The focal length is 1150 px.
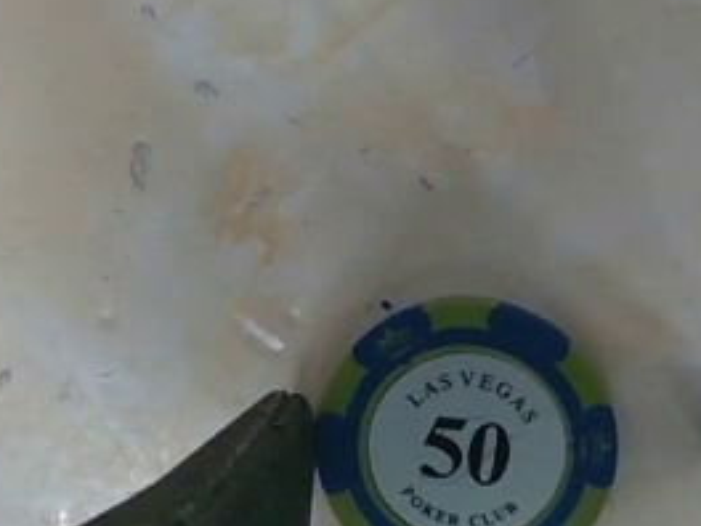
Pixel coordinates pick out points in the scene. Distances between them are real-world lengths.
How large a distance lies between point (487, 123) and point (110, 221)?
0.051 metres

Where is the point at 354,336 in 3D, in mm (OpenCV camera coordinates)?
(1, 10, 153)

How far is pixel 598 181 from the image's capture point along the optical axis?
5.69 inches

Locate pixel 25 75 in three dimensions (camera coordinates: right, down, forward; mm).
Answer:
(-41, -24, 155)

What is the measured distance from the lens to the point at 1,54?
0.508 feet

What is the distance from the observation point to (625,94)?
142mm

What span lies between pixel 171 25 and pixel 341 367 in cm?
4.9

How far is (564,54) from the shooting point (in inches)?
5.62

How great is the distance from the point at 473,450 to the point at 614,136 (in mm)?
45

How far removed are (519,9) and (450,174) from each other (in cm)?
2.2

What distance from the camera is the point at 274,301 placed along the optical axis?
0.506 ft

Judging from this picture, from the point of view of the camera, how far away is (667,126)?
0.466 feet

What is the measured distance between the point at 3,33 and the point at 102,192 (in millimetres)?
24

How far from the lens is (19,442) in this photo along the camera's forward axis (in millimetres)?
163

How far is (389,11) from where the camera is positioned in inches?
5.74

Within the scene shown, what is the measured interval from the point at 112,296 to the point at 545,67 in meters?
0.064

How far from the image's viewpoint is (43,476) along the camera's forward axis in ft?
0.536

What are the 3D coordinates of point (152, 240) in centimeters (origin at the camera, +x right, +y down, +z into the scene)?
(-2.5, -0.3, 15.5)
